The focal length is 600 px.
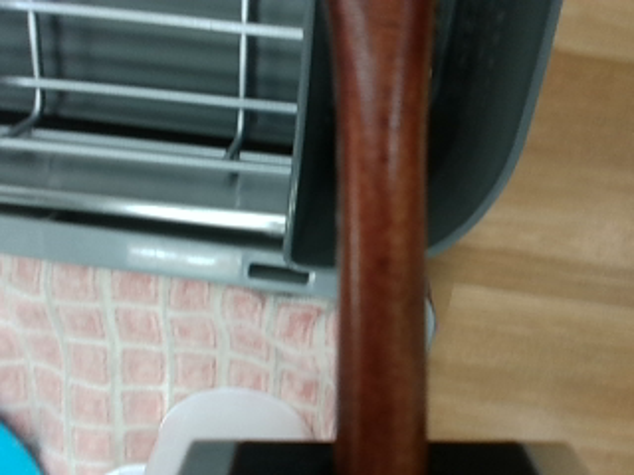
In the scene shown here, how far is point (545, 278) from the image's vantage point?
336mm

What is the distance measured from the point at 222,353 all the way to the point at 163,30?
13.7cm

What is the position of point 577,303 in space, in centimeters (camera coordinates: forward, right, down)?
(34.3, 14.1, 3.8)

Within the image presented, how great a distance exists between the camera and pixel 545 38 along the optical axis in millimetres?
135

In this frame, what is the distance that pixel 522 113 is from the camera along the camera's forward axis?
5.59 inches

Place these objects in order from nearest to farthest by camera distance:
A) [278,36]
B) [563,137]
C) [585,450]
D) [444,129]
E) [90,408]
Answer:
[444,129] → [278,36] → [90,408] → [563,137] → [585,450]

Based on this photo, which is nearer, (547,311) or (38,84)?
(38,84)

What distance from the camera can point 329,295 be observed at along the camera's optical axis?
209mm

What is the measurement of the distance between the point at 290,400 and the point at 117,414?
7.6 centimetres

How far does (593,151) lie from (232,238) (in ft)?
0.64

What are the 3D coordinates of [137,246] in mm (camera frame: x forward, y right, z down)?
(203, -63, 3)

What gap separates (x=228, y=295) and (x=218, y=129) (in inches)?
3.14

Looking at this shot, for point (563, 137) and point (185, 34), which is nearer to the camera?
point (185, 34)

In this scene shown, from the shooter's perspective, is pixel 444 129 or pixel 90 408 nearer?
pixel 444 129

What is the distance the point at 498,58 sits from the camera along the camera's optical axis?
16.9cm

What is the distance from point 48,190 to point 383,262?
0.507ft

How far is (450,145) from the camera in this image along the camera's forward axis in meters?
0.20

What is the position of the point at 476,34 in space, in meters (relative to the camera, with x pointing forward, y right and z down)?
(0.201, 0.049, -0.066)

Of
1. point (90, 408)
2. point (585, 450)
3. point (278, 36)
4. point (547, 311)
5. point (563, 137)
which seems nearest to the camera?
point (278, 36)

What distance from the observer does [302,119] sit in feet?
0.48

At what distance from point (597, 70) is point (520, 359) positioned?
169 millimetres

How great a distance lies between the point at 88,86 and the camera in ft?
0.82

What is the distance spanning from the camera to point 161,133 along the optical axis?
0.27 metres
